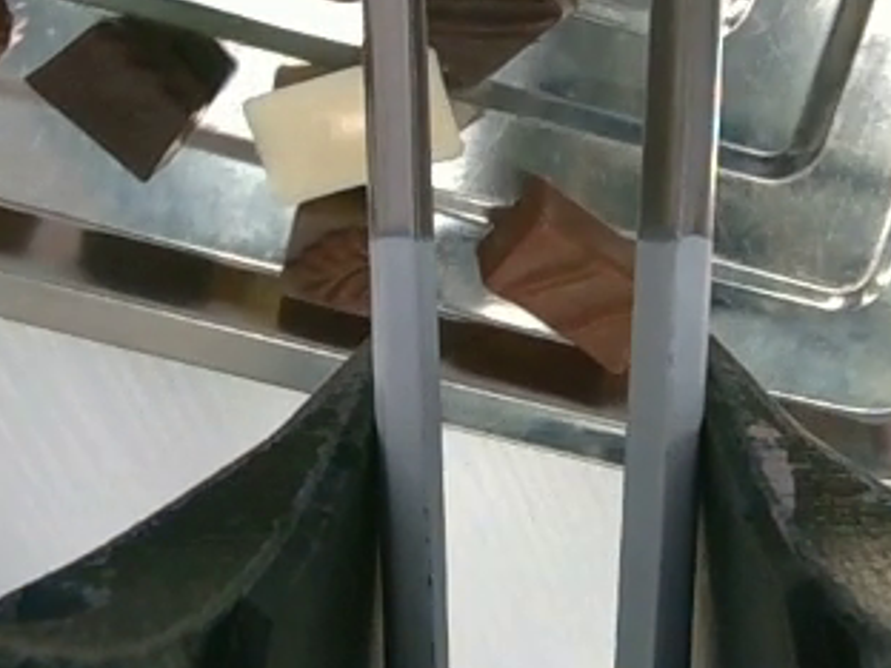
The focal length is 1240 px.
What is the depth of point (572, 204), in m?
0.238
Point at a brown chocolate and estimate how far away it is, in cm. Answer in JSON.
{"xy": [552, 252], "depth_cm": 22.9}
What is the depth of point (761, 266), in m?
0.248
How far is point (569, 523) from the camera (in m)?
0.266
